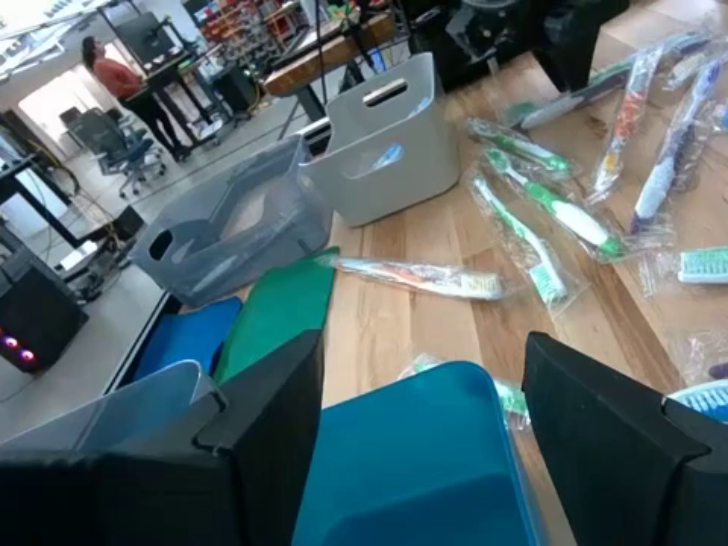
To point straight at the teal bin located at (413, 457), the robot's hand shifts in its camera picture down.
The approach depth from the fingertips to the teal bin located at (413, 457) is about 3.4 inches.
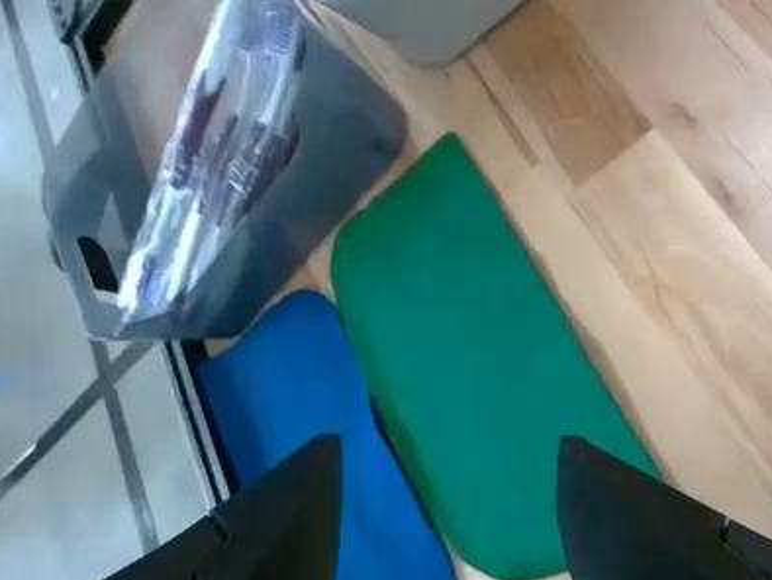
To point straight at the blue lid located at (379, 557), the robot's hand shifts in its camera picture down.
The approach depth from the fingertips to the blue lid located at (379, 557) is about 6.3 inches.
